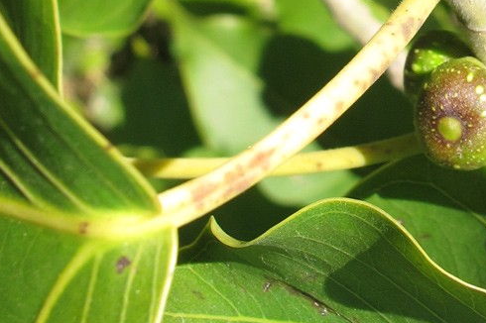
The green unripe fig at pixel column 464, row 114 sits 0.164 m from the camera.
